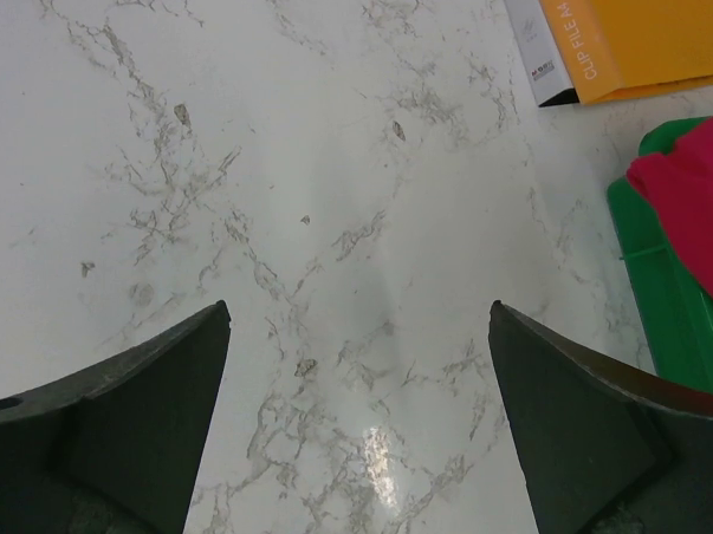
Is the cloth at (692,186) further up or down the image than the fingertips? Up.
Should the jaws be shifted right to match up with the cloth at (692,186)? Yes.
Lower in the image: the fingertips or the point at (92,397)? The point at (92,397).
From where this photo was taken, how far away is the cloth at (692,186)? 0.204 m.
